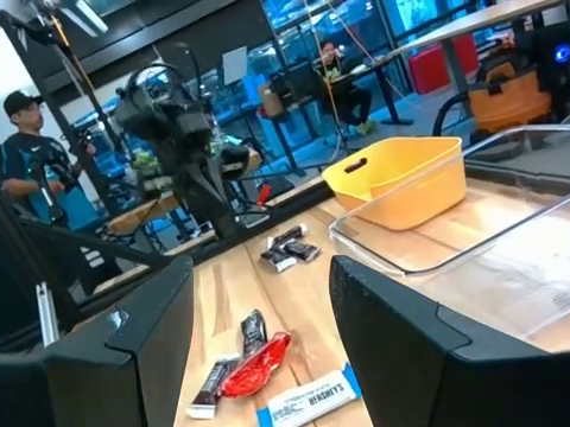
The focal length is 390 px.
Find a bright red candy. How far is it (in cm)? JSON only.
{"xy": [246, 380], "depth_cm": 36.7}
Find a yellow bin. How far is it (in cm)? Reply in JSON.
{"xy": [375, 170], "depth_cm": 67.8}
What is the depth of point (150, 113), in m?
0.559
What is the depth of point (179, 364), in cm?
8.7
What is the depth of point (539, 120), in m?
2.642
